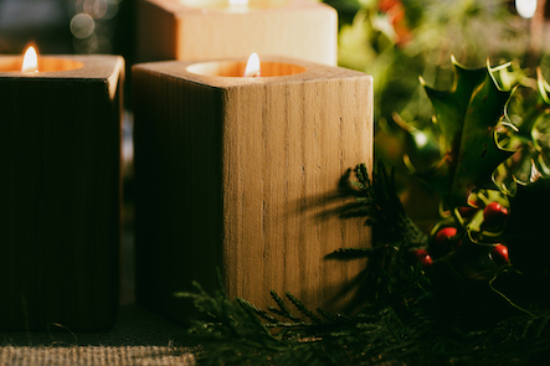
depth from camera for the lit candle at x=21, y=190
(A) 438 mm
(B) 272 mm
Answer:
A
How far are the pale pine candle block at x=247, y=180 and the holly leaf at x=467, y=133 from each other?
(A) 163 mm
(B) 81 mm
(C) 20 mm
(D) 40 mm
Answer:
B
How far into the scene is the pale pine candle block at x=247, y=180, counting from the camera?
(A) 287 mm
(B) 429 mm
(C) 958 mm
(D) 641 mm
Answer:
B
From where this photo was taken, how far away is the surface at x=150, y=292?
(A) 2643 mm
(B) 470 mm
(C) 836 mm
(D) 1486 mm
Answer:
B
So how far away from us is the holly leaf at x=467, y=133 in this picture?
(A) 303 mm
(B) 438 mm
(C) 634 mm
Answer:
B
What's the depth of the surface at x=266, y=252 in this frame?
(A) 435 mm
(B) 1293 mm
(C) 750 mm
(D) 253 mm
Answer:
A
